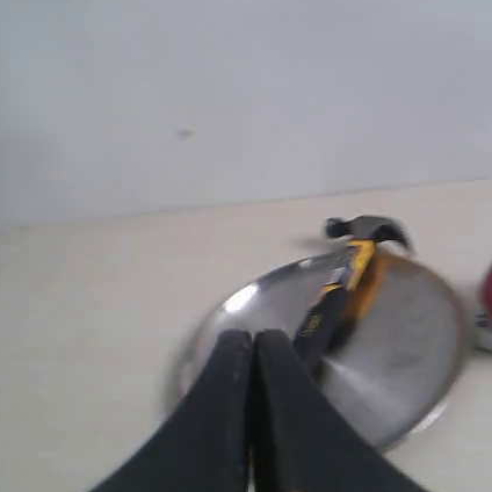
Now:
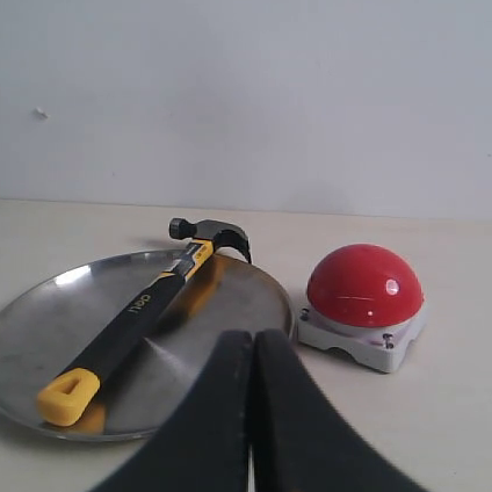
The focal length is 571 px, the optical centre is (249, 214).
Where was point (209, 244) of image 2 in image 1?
[369, 244]
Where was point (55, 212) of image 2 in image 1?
[213, 223]
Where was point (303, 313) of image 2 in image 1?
[481, 320]
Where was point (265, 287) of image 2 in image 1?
[431, 285]
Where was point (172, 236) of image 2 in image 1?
[328, 236]
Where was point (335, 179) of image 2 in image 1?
[488, 143]
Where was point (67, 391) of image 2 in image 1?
hidden
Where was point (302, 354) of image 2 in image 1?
[481, 359]
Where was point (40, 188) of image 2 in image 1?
[195, 201]
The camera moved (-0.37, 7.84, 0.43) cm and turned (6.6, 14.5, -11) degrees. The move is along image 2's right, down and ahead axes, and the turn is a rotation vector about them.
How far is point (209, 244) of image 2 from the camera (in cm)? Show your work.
Match in image 1: (369, 244)
Lens distortion: small
Corrected for the turn = (369, 244) rotated by (-6.6, -14.5, 11) degrees = (210, 318)
Disparity in y = 318 - 244 = 74 px
Pixels from centre = 318 - 214 = 104 px
Depth = (focal length × move down - pixels from centre × move ahead) / disparity = (571 × 7.84 - 104 × 0.43) / 74 = (4476.64 - 44.72) / 74 = 4431.92 / 74 = 59.9 cm
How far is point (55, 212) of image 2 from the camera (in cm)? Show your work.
Match in image 1: (213, 223)
Lens distortion: small
Corrected for the turn = (213, 223) rotated by (-6.6, -14.5, 11) degrees = (54, 269)
Disparity in y = 269 - 212 = 57 px
Pixels from centre = 269 - 214 = 55 px
Depth = (focal length × move down - pixels from centre × move ahead) / disparity = (571 × 7.84 - 55 × 0.43) / 57 = (4476.64 - 23.65) / 57 = 4452.99 / 57 = 78.1 cm
